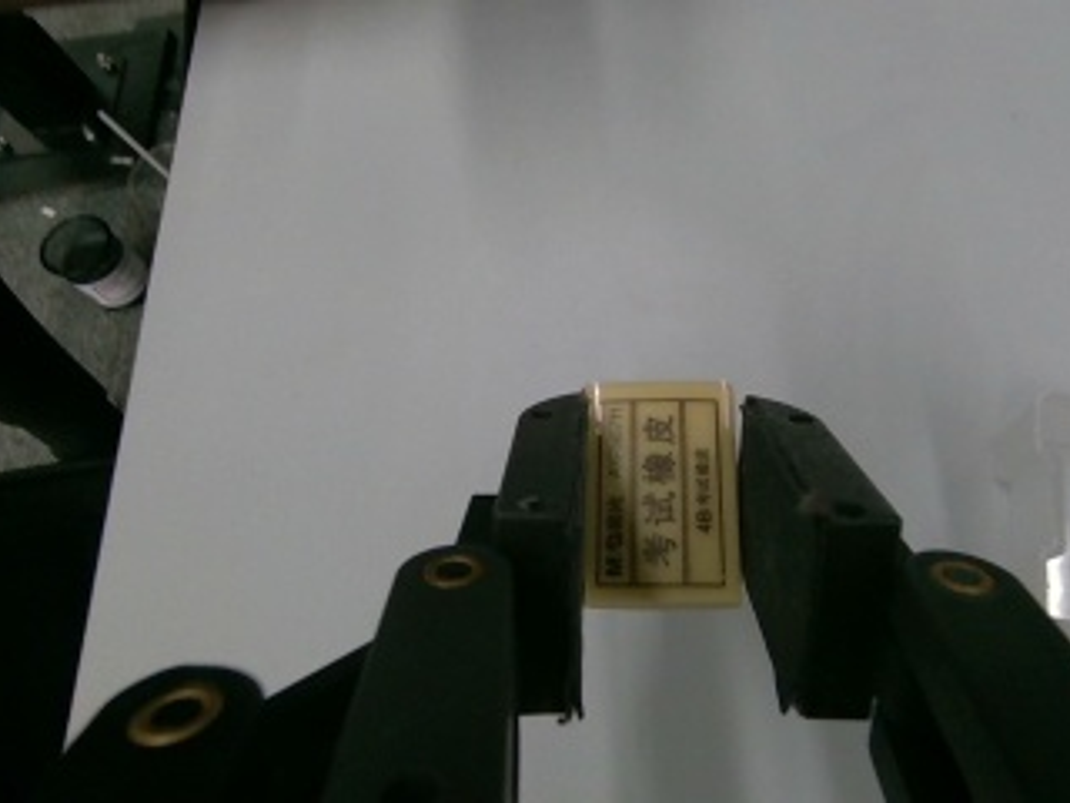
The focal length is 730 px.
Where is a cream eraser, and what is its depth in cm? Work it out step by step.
Location: (663, 496)
Edges: (663, 383), (663, 607)
Span in the image = 607 - 383 = 224 px
True span ≈ 2.8 cm
Distance = focal length · true span / span in the image = 730 · 2.8 / 224 = 9.1 cm
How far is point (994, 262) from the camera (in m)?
0.170
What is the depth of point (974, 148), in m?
0.183
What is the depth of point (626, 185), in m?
0.187
